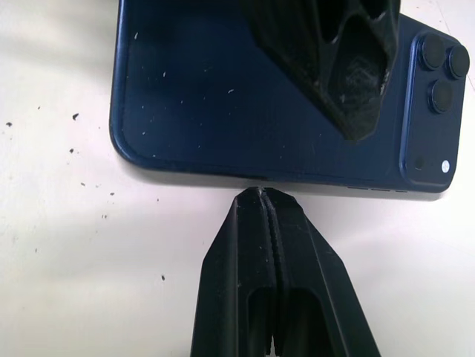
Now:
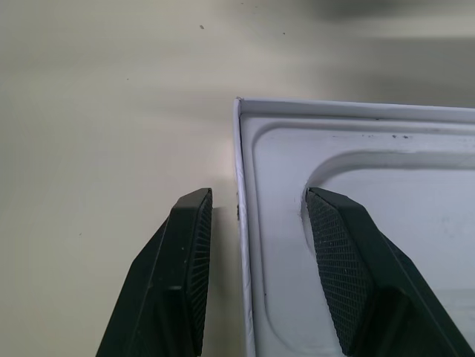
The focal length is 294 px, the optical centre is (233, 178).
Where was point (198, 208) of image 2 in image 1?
on the gripper
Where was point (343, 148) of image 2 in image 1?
out of view
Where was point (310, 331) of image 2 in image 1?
out of view
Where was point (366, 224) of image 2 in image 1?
on the gripper
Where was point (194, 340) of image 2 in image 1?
on the gripper
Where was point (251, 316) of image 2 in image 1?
out of view
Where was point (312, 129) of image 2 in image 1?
out of view
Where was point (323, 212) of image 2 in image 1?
on the gripper
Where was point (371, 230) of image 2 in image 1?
on the gripper
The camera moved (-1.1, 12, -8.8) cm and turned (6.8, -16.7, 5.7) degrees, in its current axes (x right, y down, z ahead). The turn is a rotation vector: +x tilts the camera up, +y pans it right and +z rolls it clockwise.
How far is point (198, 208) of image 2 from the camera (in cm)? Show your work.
Match in image 1: it moves with the camera, so can't triangulate
Estimated depth ≈ 8.0 cm
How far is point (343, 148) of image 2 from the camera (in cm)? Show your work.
Match in image 1: out of view, so can't triangulate
Estimated depth ≈ 11.4 cm
